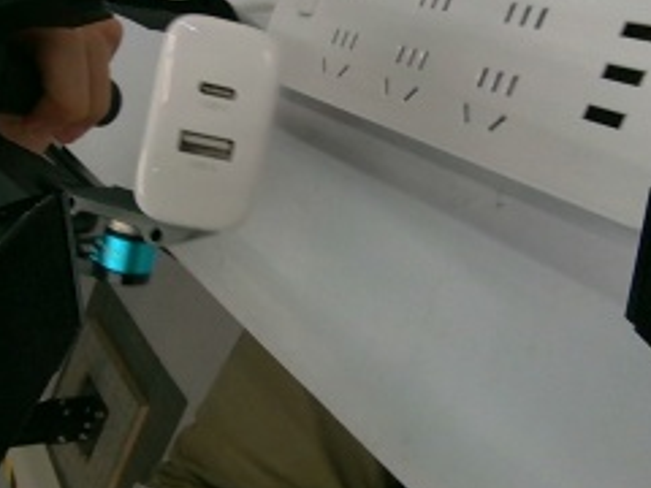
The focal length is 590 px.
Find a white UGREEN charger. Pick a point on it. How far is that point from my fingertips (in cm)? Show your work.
Where the fingertips would meet: pixel (336, 210), depth ~ 11.2 cm
White UGREEN charger: pixel (215, 79), depth ~ 12.9 cm
Forward = object depth - fingertip depth = 12.9 - 11.2 = 1.7 cm
Right of the fingertips ~ -2.5 cm
Down from the fingertips ~ -2.7 cm
Total distance = sqrt(forward**2 + right**2 + down**2) = sqrt(1.7**2 + (-2.5)**2 + (-2.7)**2) = 4.1 cm
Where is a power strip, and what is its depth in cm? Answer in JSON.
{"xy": [562, 55], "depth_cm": 19.8}
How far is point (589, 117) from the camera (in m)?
0.187
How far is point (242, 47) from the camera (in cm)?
13.0
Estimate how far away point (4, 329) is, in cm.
7.5
